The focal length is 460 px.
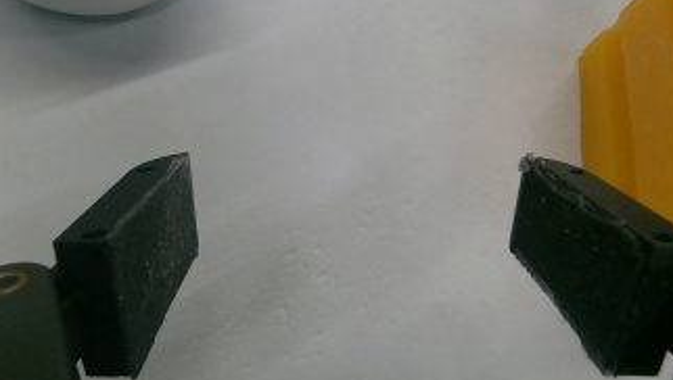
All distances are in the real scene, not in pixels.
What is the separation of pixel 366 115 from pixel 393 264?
59 mm

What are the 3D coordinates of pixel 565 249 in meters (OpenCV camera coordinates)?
(0.044, 0.012, 0.088)

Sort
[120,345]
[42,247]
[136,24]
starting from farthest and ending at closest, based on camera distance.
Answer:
[136,24] > [42,247] > [120,345]

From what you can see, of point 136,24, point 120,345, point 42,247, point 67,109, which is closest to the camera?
point 120,345

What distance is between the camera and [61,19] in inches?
6.61

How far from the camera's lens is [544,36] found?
21.8cm

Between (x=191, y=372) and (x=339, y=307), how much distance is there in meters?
0.05

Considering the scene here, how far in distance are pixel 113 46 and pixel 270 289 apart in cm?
10.9

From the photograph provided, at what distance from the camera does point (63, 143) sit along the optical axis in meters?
0.15

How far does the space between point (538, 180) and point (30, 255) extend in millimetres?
138

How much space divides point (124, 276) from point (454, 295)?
0.11 m

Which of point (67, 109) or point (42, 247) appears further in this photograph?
point (67, 109)

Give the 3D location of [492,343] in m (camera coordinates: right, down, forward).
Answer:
(0.050, 0.049, 0.145)

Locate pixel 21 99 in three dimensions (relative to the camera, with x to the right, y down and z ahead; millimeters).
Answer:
(-107, -31, 151)

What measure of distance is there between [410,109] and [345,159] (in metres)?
0.04

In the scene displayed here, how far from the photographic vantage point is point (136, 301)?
0.08 metres

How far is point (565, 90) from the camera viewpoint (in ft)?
0.67

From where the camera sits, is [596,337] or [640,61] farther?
[640,61]

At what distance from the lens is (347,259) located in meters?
0.15

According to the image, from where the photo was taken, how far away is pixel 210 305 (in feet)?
0.44

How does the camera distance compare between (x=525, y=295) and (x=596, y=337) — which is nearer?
(x=596, y=337)

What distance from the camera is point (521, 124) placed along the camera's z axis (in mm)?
190

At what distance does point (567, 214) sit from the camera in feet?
0.28
